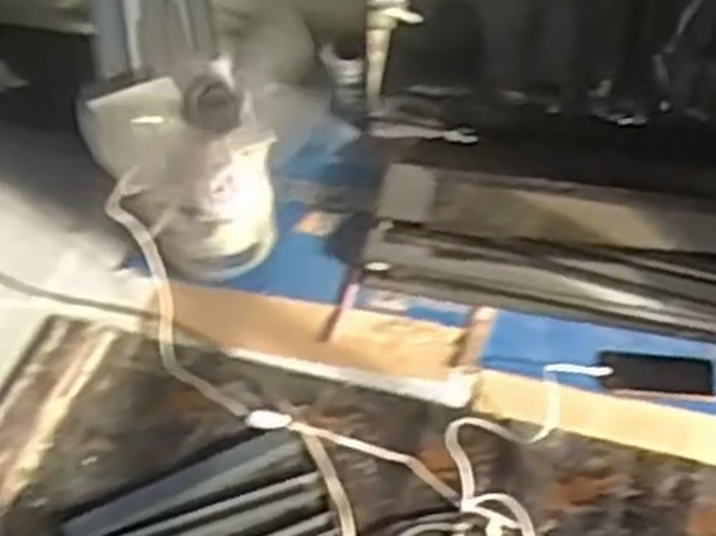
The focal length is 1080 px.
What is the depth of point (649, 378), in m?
1.674
